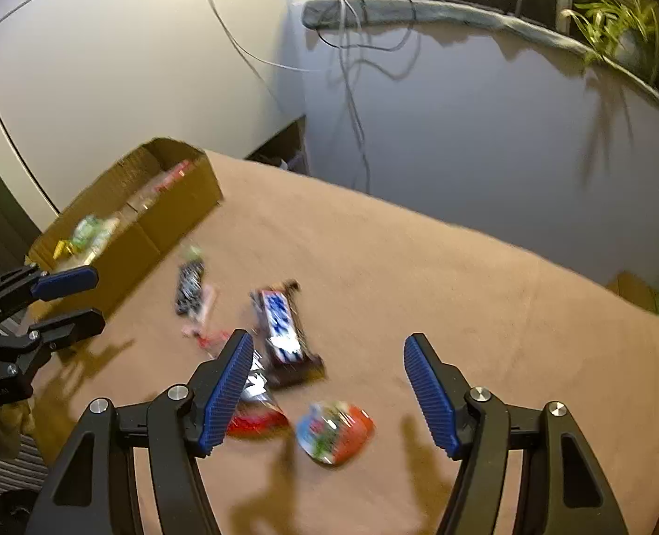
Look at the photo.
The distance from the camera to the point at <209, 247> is 0.269 m.
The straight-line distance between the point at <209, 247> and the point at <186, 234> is 0.043 m.
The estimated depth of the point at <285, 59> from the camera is 0.550 m.
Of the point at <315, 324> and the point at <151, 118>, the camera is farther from the point at <151, 118>.
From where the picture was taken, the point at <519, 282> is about 0.211 m away.
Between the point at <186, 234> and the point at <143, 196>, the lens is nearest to the point at <186, 234>.
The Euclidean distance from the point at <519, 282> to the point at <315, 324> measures 0.177 m.
